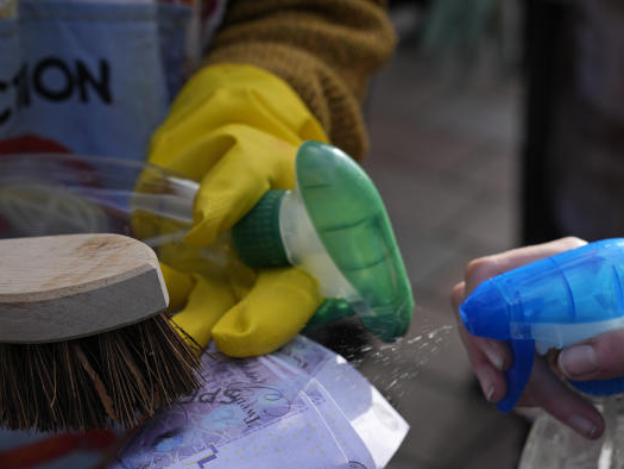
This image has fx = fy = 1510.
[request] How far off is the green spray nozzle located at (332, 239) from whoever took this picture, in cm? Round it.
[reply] Close to 69 cm.
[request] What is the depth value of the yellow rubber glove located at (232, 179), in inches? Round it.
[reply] The camera is 29 in from the yellow rubber glove located at (232, 179).
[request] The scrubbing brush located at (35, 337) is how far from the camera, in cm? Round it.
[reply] 66 cm.
